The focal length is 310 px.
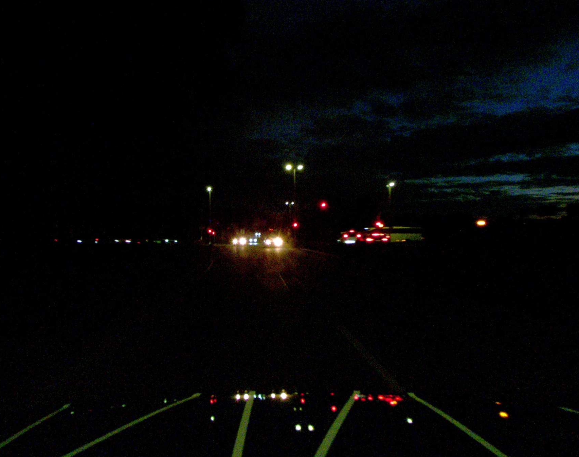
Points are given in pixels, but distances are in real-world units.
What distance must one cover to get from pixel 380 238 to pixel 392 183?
35.9m

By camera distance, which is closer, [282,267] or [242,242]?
[282,267]

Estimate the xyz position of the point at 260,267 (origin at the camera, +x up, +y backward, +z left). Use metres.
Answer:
(-1.90, -14.97, 1.40)

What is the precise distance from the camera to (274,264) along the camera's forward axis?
15.4 meters

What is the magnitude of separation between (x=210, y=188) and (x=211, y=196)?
1.71 meters

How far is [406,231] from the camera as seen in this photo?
66952mm

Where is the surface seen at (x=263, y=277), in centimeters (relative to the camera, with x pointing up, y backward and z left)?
(-184, -1160, 100)

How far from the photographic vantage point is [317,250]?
2359 centimetres

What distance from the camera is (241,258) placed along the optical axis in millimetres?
20888

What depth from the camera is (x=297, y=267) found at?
45.8 ft

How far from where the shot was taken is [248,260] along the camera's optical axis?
736 inches

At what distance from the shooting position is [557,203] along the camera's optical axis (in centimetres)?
7533

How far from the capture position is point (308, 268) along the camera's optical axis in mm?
13478

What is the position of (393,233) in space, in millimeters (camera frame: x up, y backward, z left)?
(-1060, -66719, -21048)

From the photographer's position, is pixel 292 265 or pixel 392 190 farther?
pixel 392 190

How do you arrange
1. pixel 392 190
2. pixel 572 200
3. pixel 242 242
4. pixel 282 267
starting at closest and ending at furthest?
pixel 282 267 → pixel 242 242 → pixel 392 190 → pixel 572 200

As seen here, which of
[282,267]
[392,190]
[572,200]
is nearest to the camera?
[282,267]

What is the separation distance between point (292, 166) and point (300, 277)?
34.9m

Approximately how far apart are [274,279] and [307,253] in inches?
437

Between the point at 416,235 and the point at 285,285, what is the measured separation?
207ft

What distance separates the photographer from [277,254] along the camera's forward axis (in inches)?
860

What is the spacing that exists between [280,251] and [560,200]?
7613 cm
